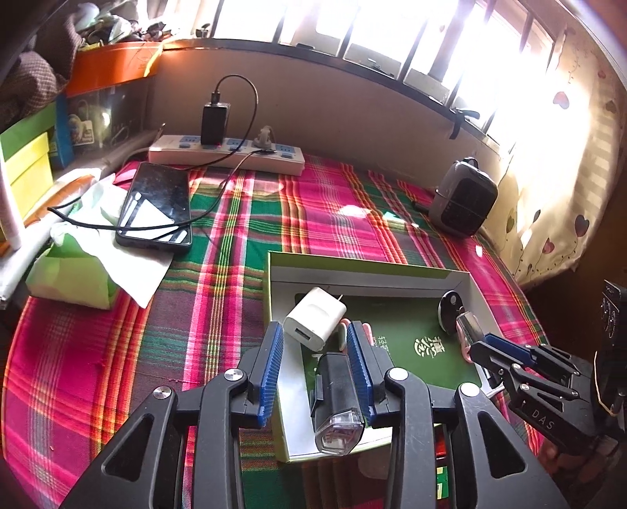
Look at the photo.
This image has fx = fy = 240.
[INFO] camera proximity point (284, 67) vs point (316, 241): point (316, 241)
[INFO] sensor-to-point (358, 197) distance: 37.8 centimeters
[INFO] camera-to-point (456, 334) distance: 22.2 centimeters
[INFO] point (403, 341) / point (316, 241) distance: 13.7 centimeters
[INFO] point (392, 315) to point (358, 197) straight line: 22.7 centimeters
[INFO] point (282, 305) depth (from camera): 19.2 centimeters
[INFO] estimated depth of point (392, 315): 21.8 centimeters
